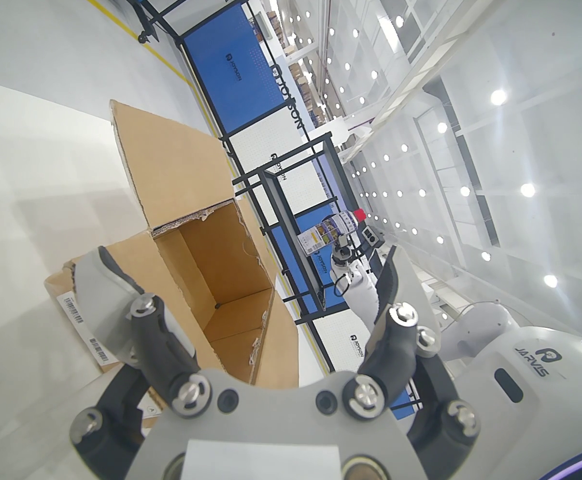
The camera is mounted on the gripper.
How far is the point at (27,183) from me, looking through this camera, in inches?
I'd estimate 9.9in.
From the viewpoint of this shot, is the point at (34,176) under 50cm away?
Yep
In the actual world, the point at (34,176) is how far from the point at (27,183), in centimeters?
Roughly 1.7cm.
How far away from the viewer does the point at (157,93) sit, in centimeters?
Maybe 204.0cm.
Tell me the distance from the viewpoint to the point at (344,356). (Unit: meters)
3.276m, roughly.
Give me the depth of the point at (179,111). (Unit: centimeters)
It's roughly 237.0cm from the lens.
